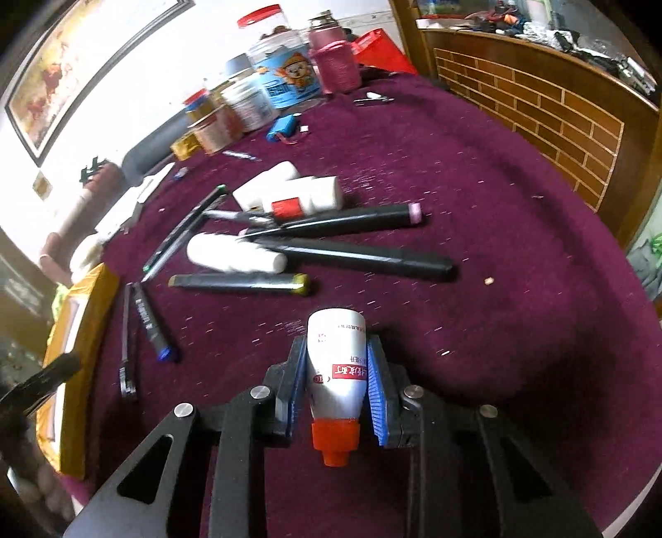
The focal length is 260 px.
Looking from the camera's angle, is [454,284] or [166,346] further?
[166,346]

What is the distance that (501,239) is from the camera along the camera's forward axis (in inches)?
5.61

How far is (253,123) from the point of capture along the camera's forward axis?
1.321 ft

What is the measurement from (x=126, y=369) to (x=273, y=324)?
0.17 m

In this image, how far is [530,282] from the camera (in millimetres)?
121

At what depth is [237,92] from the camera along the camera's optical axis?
351 mm

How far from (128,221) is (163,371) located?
1.309ft

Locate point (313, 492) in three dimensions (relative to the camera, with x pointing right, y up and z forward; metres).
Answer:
(-0.010, -0.110, 0.097)

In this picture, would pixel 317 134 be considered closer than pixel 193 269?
No

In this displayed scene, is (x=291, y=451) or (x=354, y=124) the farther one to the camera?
(x=354, y=124)

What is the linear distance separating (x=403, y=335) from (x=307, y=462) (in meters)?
0.09

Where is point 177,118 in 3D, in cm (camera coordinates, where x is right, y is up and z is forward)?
(-95.7, 99.4, 111.3)

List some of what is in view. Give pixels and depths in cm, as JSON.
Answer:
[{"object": "maroon velvet tabletop", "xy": [497, 232], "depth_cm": 14.6}, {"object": "white plastic bottle", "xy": [337, 364], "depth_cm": 9.8}]

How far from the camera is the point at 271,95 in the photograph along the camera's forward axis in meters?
0.36

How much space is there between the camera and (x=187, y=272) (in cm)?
23.0

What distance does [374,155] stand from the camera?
237 millimetres

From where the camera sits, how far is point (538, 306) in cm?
11.2

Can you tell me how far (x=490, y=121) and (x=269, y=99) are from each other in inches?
14.47
